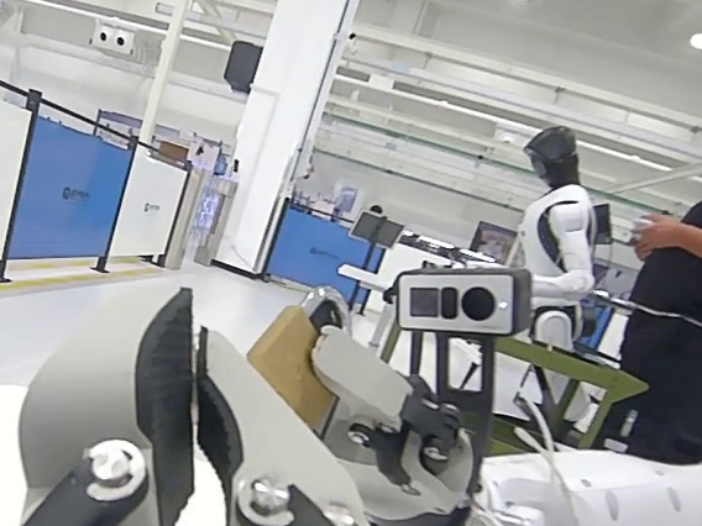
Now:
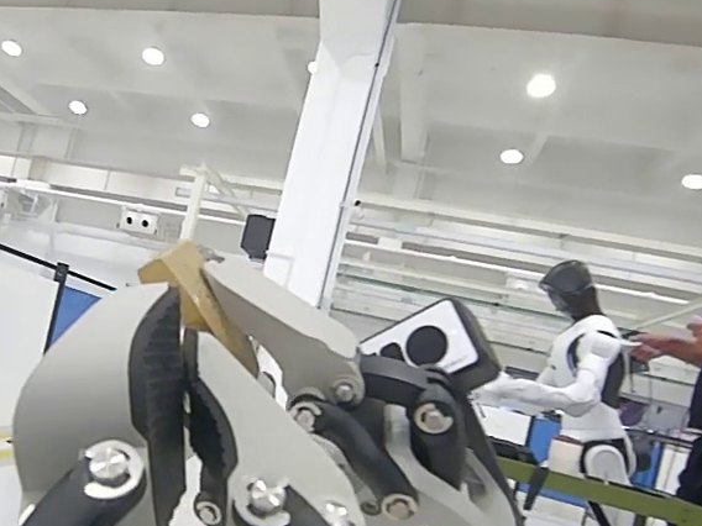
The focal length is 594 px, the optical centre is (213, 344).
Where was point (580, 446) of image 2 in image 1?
[534, 309]
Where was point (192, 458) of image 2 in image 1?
moved
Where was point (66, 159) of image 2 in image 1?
out of view
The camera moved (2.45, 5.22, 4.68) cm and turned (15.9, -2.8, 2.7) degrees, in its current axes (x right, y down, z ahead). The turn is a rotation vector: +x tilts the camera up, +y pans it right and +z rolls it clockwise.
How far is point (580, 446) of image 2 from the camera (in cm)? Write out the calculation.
In image 1: (534, 309)
Lens distortion: too large to triangulate
Depth by eye ≈ 207.7 cm
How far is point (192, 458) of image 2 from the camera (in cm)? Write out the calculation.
In image 1: it moved, so can't triangulate
Depth by eye ≈ 13.7 cm
